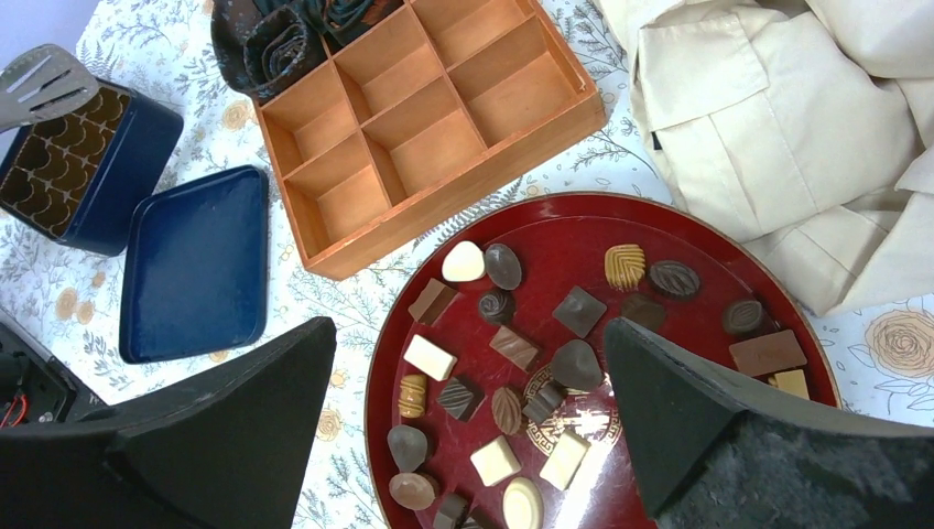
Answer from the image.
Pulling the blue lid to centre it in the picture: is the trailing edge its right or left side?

left

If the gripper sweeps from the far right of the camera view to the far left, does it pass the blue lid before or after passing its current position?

after

